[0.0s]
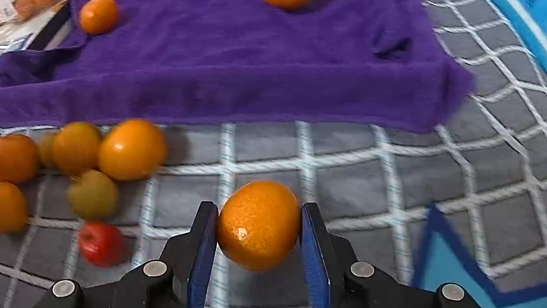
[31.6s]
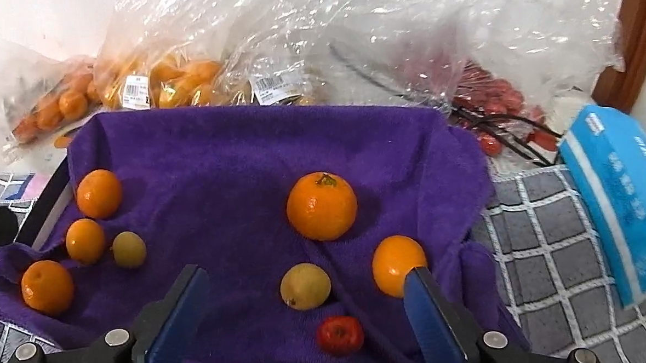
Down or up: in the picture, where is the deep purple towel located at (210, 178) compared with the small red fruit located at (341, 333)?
up

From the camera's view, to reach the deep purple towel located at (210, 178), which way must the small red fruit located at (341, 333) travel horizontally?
left

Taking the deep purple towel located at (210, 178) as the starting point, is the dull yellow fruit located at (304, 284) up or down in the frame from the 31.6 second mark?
down

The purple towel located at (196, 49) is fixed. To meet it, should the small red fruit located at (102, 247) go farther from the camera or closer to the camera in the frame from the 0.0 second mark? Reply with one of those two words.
farther

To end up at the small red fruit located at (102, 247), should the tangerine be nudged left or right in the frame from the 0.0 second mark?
left

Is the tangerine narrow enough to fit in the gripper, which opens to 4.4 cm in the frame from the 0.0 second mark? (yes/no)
yes

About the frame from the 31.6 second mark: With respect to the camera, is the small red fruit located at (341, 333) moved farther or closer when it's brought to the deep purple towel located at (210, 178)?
farther

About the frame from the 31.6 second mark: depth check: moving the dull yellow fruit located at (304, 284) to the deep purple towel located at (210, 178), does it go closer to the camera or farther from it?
farther

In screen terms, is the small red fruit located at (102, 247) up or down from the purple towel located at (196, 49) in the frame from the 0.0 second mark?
down

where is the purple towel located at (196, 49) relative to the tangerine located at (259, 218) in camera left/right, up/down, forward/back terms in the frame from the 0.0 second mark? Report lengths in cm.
left: 4.7, up: 9.1, forward: 11.9

